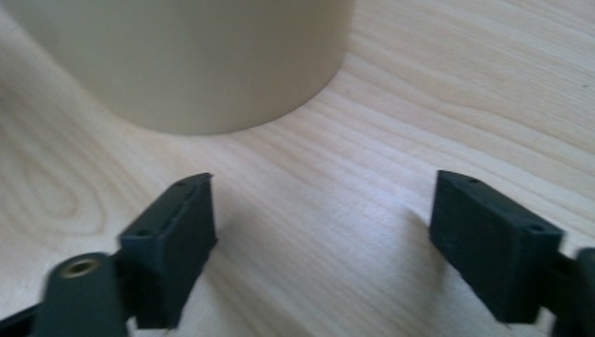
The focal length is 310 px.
Distance of the spot at pixel x=581, y=190 relative to the pale rounded wall seen at x=211, y=63 in cm? Round it. Digits only. Answer: 14
Please estimate how far the spot at pixel x=204, y=54 lies from the spot at pixel x=214, y=100. Give it in cm. Round it. Digits only. Answer: 2
Work out which of the pale rounded wall seen at x=211, y=63 and the spot at pixel x=274, y=134 is closer to the camera. Answer: pale rounded wall seen at x=211, y=63
Depth estimate for the spot at pixel x=581, y=190, please. Give it in cm. Round it. Digits only. Answer: 11
what depth is the spot at pixel x=214, y=100 at
Give it in cm. Round it. Digits only. Answer: 11
Estimate how far from the lens the spot at pixel x=403, y=110 is. Give it in cm. Round it. Digits only. Answer: 13
